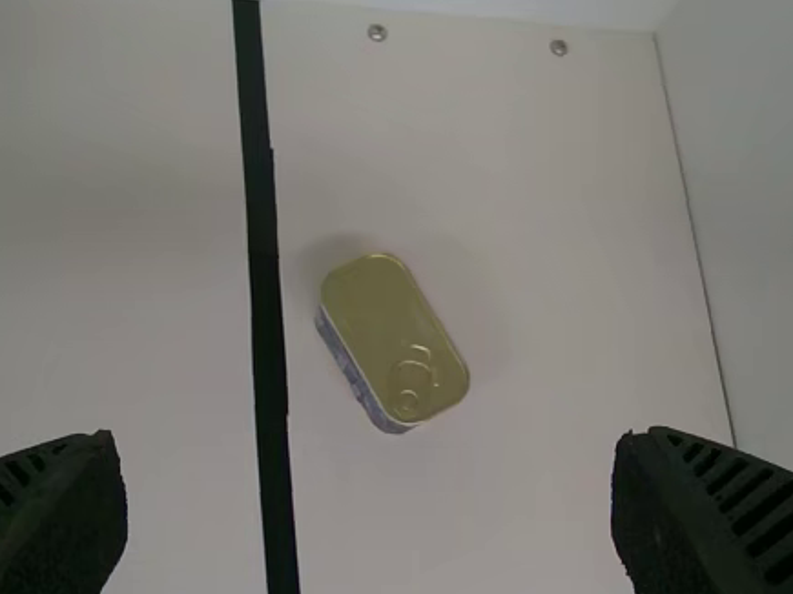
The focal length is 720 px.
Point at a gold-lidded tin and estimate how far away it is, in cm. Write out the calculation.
Position in the image: (389, 341)
Edge pixels: (343, 264), (431, 415)
Apparent size = √((431 - 343)² + (415 - 264)²) = 175 px
True size ≈ 9.9 cm
Distance from the camera = focal length × true size / apparent size = 720 × 9.9 / 175 = 40.7 cm
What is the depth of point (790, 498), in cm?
8.9
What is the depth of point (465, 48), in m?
0.52
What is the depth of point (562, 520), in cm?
45.2
